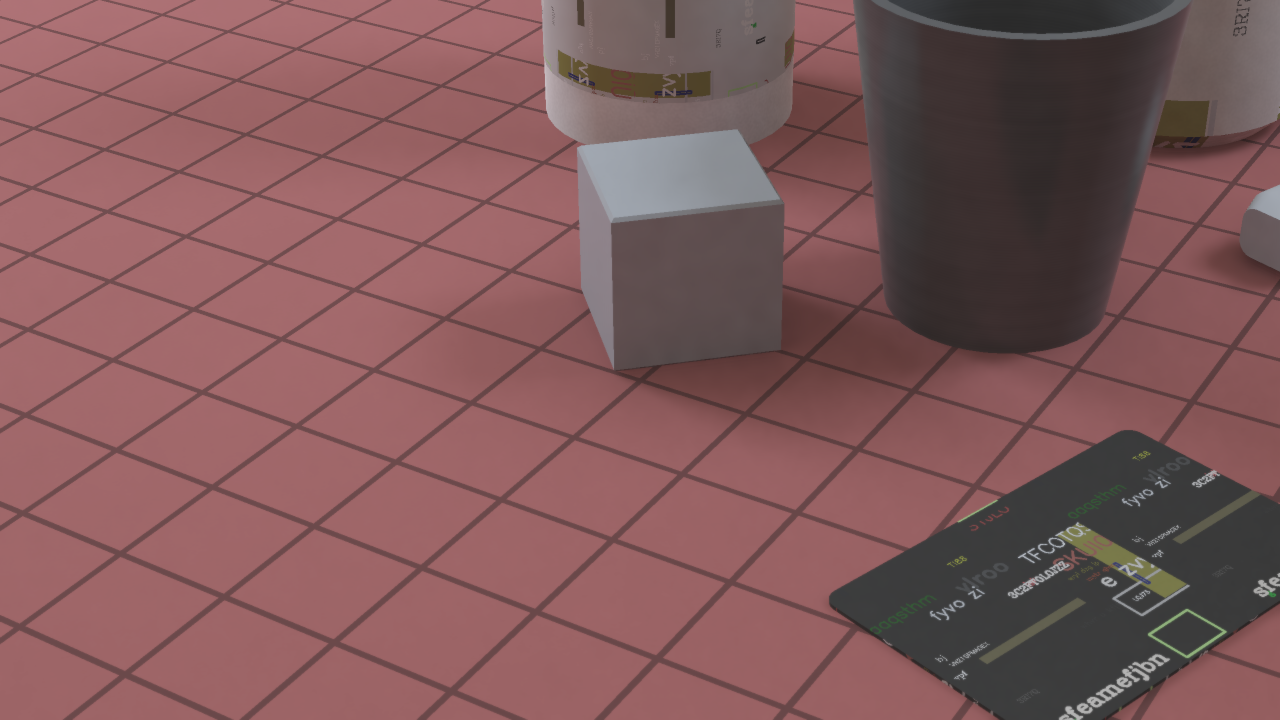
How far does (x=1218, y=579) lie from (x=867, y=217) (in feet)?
0.504

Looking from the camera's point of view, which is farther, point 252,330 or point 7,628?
point 252,330

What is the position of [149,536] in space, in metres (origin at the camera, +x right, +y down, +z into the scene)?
(-0.093, 0.033, 0.401)

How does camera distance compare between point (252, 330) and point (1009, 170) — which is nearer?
point (1009, 170)

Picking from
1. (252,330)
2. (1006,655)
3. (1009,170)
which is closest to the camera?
(1006,655)

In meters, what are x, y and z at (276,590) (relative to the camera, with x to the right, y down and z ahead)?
(-0.066, 0.042, 0.386)

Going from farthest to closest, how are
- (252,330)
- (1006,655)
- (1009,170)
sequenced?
(252,330) > (1009,170) > (1006,655)

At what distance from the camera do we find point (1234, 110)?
529 mm

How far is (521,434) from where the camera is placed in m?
0.429

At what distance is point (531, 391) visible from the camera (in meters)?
0.443

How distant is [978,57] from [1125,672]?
0.123 meters

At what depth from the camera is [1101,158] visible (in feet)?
1.400

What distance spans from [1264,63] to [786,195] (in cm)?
12.3

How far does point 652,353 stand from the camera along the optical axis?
44.9 cm

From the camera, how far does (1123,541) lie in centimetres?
39.4

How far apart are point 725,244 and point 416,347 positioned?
0.072 metres

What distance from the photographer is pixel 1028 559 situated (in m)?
0.390

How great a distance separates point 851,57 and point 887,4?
0.560 feet

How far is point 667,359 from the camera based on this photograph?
450mm

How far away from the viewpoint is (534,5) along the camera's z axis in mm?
628

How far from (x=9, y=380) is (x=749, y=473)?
159mm

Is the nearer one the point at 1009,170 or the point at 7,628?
the point at 7,628

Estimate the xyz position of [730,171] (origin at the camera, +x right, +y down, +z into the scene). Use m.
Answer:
(0.019, -0.040, 0.448)
